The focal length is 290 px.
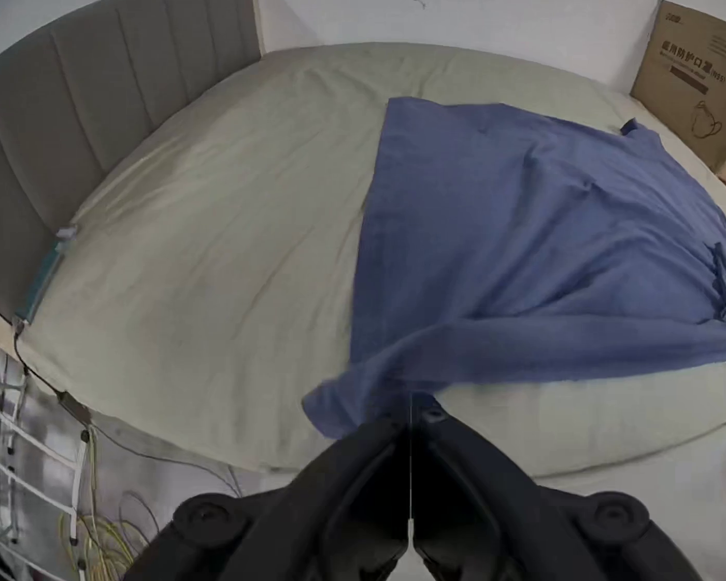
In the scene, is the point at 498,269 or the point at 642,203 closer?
the point at 498,269

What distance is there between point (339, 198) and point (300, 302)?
4.75 inches

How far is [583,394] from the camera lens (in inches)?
6.32

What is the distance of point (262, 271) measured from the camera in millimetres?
239

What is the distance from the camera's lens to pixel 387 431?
0.280 feet

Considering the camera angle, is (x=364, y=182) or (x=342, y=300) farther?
(x=364, y=182)

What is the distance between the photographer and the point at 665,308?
17.6 centimetres

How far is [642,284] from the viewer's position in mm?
191

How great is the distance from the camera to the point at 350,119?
1.275 feet

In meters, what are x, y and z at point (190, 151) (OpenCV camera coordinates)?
(-0.280, -0.210, 0.386)

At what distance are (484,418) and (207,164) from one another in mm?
431

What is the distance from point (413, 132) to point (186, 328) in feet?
1.122

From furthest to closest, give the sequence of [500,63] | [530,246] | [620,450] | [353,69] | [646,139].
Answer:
[500,63] > [353,69] > [646,139] > [530,246] > [620,450]

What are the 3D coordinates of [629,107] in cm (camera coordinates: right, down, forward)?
(81.8, -58.1, 53.5)

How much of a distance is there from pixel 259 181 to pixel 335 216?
0.119m

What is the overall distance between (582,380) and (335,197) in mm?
272

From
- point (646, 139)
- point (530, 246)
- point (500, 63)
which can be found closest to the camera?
point (530, 246)

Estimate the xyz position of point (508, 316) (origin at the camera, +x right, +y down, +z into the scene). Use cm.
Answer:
(10.2, 2.0, 19.1)

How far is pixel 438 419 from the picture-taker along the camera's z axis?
86 millimetres

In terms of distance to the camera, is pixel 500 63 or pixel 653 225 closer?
pixel 653 225

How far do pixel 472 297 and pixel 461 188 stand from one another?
13.3 cm

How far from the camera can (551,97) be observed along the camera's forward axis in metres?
0.478

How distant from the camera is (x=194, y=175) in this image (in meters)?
0.342
